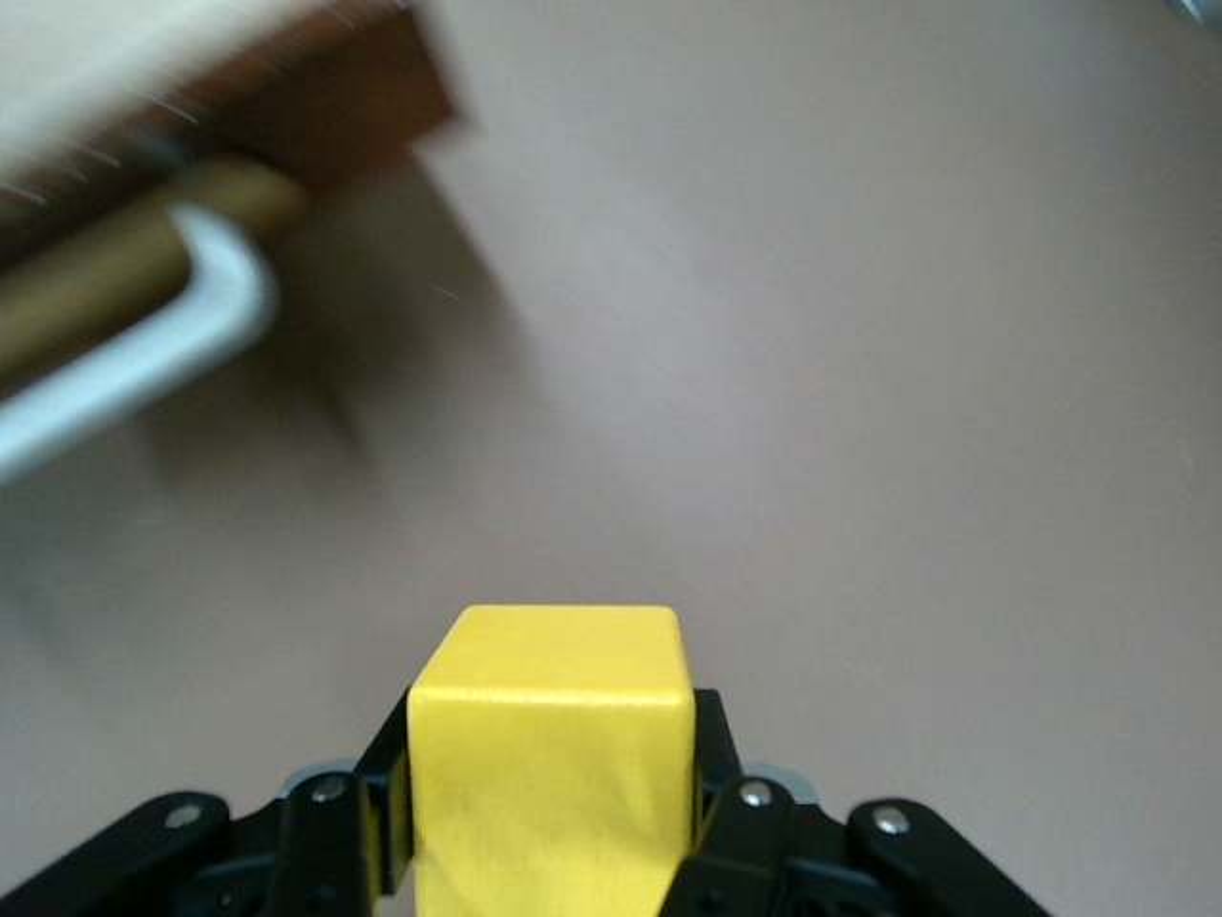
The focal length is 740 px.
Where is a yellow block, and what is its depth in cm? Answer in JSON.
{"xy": [548, 711], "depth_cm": 12.3}
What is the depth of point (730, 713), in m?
0.33
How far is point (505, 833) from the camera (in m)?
0.12
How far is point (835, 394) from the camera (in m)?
0.34
